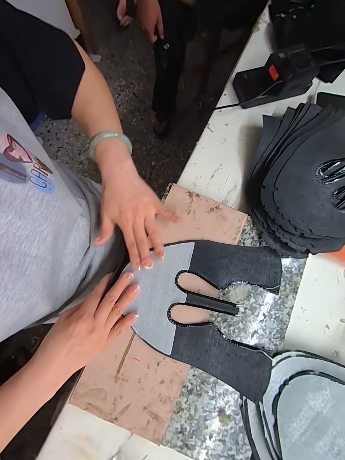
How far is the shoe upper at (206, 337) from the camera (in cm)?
28.0
